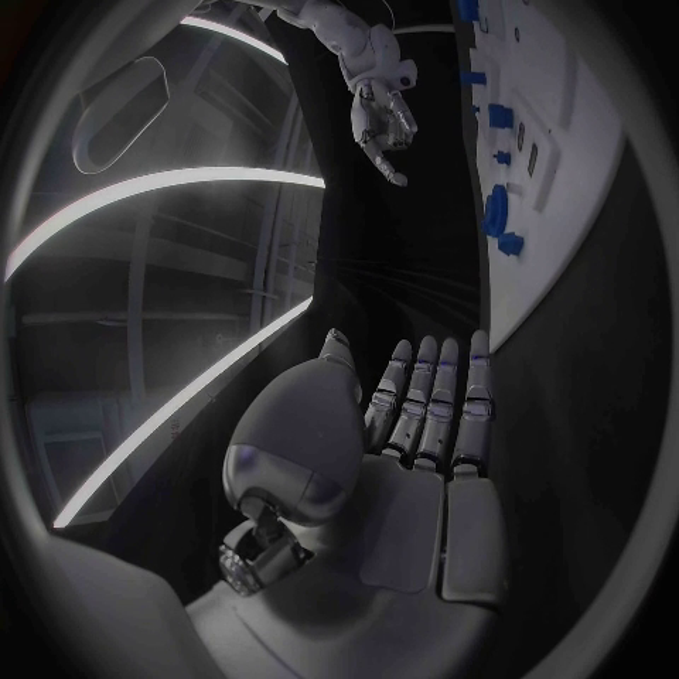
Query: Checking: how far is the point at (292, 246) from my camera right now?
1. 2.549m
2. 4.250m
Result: 1
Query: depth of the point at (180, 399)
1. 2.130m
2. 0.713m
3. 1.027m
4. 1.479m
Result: 3
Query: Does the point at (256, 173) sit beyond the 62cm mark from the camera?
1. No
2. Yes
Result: 2
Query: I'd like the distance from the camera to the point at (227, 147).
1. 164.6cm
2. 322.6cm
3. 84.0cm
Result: 1
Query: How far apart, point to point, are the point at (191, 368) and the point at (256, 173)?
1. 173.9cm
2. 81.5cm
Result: 1
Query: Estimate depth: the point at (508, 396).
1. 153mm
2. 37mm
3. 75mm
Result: 1
